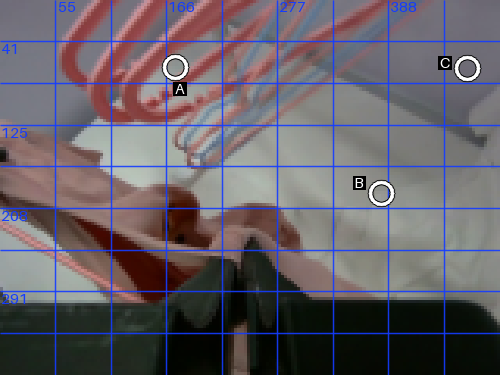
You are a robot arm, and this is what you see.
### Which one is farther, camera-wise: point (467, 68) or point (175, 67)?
Point (175, 67) lies farther out.

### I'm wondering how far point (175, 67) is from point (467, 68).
My estimate is 546 mm.

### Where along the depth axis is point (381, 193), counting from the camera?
About 543 mm.

